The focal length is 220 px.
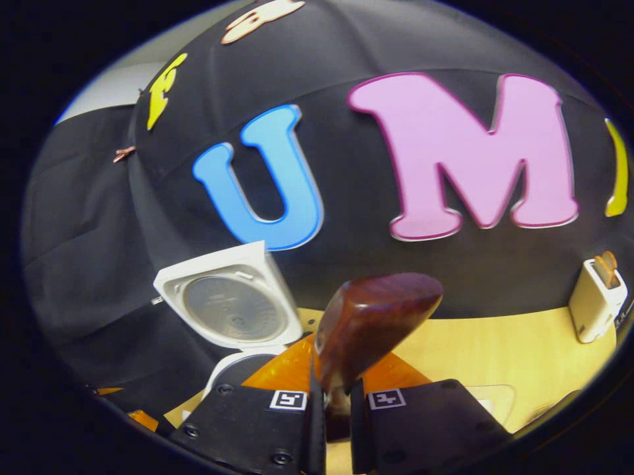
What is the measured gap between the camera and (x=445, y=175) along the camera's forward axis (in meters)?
0.255

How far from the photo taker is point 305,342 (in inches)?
4.73

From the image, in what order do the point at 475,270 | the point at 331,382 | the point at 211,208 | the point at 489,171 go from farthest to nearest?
the point at 211,208, the point at 475,270, the point at 489,171, the point at 331,382

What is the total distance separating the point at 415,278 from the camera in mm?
66

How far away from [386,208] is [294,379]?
0.308 meters

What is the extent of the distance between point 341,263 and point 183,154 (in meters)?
0.452

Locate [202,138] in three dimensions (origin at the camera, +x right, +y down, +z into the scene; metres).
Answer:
(-0.236, -0.230, 0.340)

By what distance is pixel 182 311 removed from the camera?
12.08 inches

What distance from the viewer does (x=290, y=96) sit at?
0.259 m

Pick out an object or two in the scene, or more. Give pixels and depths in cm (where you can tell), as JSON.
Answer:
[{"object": "spoon handle", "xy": [366, 323], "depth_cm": 5.3}, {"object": "chopstick holder", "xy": [594, 297]}]

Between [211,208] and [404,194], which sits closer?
[404,194]

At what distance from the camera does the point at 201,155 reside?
1.172ft

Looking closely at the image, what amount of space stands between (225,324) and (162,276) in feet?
0.498

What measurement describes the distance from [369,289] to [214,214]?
18.49 inches

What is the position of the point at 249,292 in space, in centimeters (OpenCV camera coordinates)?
(-10.3, 9.3, 29.5)

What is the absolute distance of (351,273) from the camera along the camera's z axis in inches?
17.53

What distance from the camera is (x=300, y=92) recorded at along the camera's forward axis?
9.76 inches

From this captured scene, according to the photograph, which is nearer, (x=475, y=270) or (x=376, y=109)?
(x=376, y=109)
